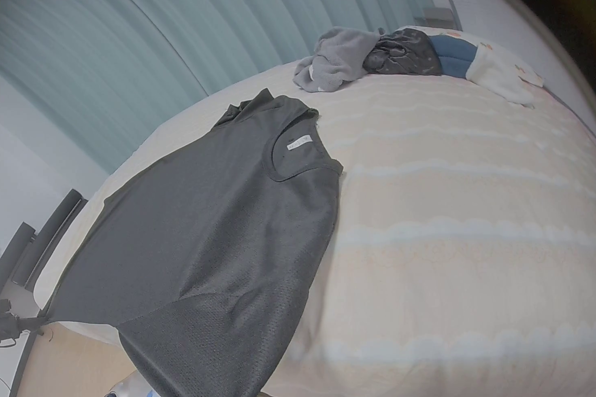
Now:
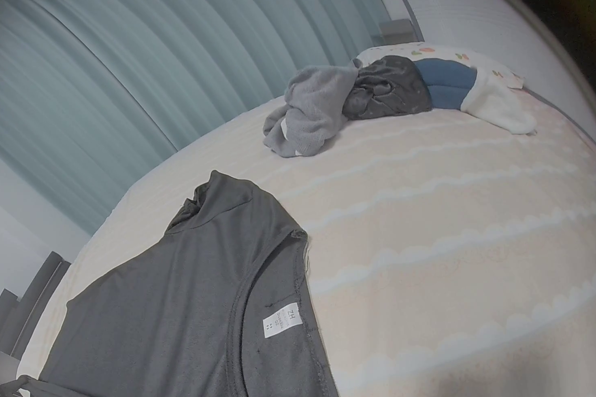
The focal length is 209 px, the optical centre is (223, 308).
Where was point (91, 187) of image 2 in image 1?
[117, 127]
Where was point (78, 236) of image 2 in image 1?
[99, 174]
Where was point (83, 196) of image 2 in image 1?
[108, 136]
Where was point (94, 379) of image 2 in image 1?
[129, 233]
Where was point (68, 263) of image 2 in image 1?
[86, 199]
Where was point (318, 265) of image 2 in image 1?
[322, 138]
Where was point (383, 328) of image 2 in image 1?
[361, 158]
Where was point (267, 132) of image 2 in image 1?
[297, 74]
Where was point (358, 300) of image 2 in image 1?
[346, 149]
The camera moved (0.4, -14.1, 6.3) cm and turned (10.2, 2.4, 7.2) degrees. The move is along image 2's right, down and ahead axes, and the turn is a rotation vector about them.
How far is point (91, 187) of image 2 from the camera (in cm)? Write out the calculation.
In image 1: (117, 127)
Lens distortion: too large to triangulate
Estimated depth ≈ 170.5 cm
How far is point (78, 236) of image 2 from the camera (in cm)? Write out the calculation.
In image 1: (99, 174)
Lens distortion: too large to triangulate
Estimated depth ≈ 216.6 cm
